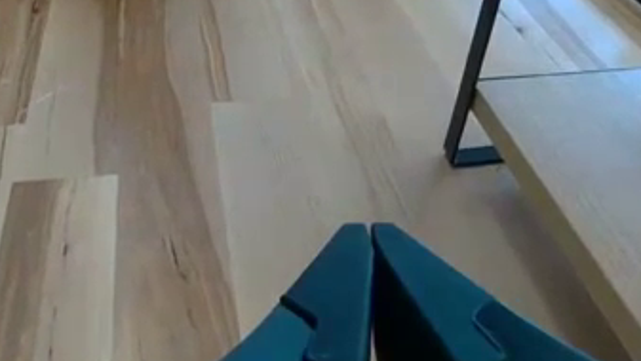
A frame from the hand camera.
Camera distance of the spot at pixel (120, 356)? In cm, please. Number only.
=> 21.4
What's the range from the camera to the spot at pixel (18, 16)? In cm, please. Number only.
=> 35.9
Quick one: depth of the spot at pixel (470, 14)? In cm, please. Number only.
=> 40.8
If I'm looking through this camera, how far away is the spot at pixel (206, 154)? In cm, please. Number only.
=> 28.9
